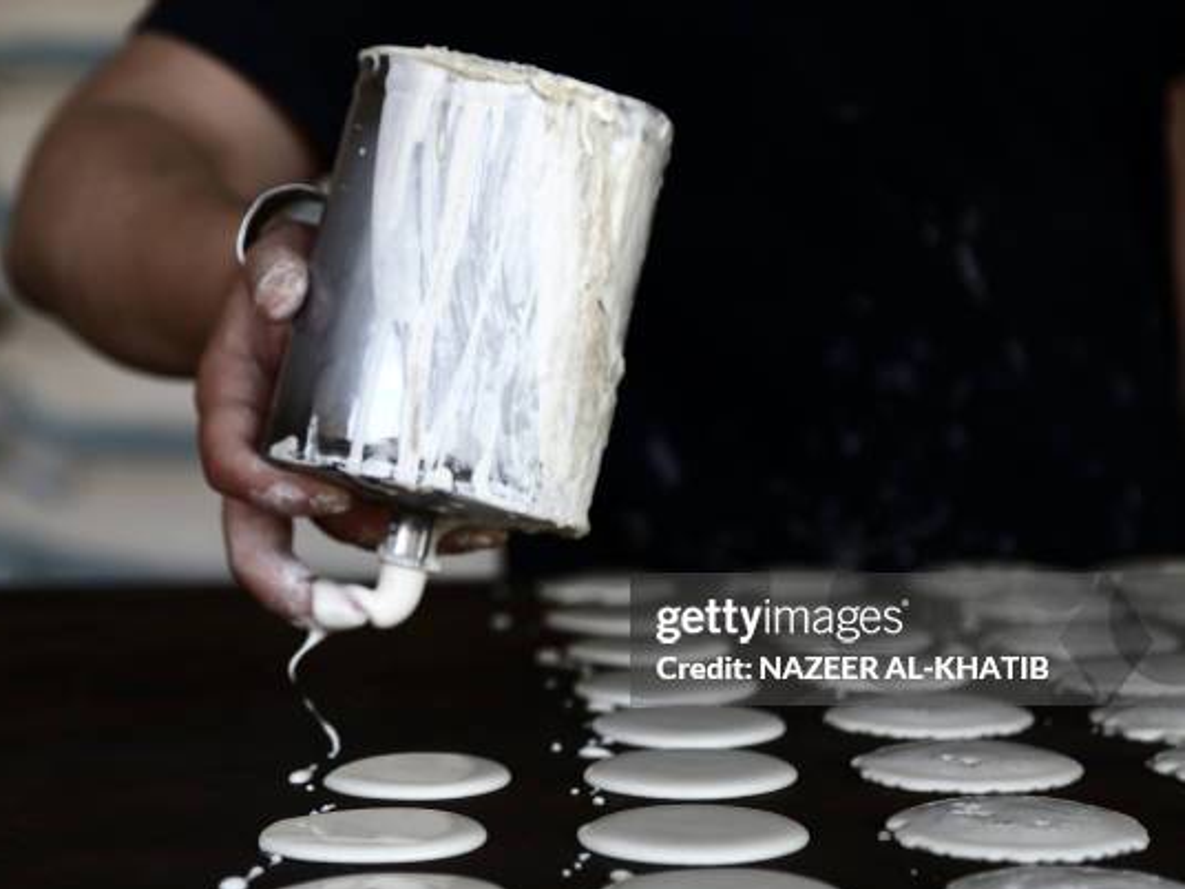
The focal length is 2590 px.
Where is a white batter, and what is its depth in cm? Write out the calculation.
Pixel: (1018, 830)
Endpoints: (885, 825), (1146, 834)
Apparent span = sqrt((1146 - 885)^2 + (834 - 825)^2) = 261 px
Actual span ≈ 8.1 cm
Depth = focal length * actual span / apparent span = 2590 * 8.1 / 261 = 80.4 cm
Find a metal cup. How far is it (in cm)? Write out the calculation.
Pixel: (469, 290)
Endpoints: (421, 511), (518, 69)
Apparent span = sqrt((518 - 421)^2 + (511 - 69)^2) = 453 px
Actual span ≈ 13.8 cm
Depth = focal length * actual span / apparent span = 2590 * 13.8 / 453 = 78.9 cm
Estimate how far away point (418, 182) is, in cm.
78.9
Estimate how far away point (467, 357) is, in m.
0.79
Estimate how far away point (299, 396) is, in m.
0.80
